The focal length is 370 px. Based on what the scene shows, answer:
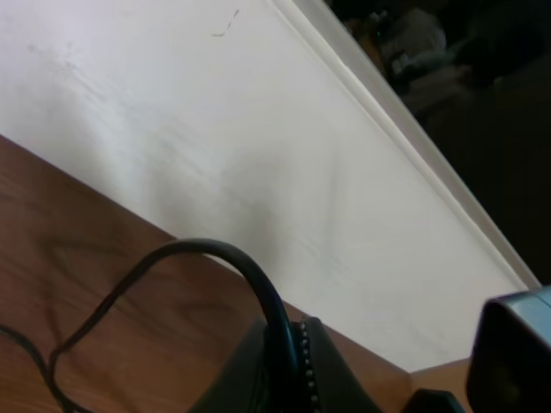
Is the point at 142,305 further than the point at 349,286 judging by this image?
No

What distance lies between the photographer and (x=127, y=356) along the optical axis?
455 mm

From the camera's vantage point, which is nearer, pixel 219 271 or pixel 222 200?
pixel 222 200

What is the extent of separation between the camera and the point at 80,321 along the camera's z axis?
0.433 metres

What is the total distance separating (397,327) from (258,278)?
773 mm

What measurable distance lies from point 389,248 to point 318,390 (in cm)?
55.5

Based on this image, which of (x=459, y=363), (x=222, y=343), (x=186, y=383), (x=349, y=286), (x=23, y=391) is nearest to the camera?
(x=23, y=391)

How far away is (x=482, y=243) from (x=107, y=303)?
54.4cm

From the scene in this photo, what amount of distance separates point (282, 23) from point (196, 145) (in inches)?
7.00

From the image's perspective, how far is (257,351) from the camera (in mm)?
75

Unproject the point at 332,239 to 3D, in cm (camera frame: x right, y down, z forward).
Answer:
(8.8, 5.0, 57.5)

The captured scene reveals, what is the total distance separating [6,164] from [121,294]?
20.6 cm

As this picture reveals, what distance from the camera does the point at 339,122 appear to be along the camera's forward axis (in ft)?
1.396

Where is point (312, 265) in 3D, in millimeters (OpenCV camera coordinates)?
(63, 100, 629)

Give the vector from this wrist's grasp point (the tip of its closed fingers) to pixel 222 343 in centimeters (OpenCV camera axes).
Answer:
(-8.2, 17.4, 47.2)

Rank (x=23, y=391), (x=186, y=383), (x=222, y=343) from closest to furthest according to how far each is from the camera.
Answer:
1. (x=23, y=391)
2. (x=186, y=383)
3. (x=222, y=343)

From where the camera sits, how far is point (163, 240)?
0.572m

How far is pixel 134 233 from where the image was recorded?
0.539 meters

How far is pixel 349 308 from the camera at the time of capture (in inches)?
28.64

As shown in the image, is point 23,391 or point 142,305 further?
point 142,305

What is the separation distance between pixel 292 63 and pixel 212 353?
41.2 centimetres

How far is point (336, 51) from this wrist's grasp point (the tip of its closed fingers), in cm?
34.2

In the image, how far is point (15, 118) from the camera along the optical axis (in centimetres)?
44.3

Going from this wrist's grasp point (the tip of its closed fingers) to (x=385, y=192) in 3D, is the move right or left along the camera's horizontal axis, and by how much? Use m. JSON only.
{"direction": "right", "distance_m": 0.146}

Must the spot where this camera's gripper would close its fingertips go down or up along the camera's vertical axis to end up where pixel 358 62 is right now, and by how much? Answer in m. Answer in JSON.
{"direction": "up", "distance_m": 0.191}

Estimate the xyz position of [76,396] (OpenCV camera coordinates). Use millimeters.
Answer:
(-210, 200, 396)

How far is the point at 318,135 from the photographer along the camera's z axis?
1.443ft
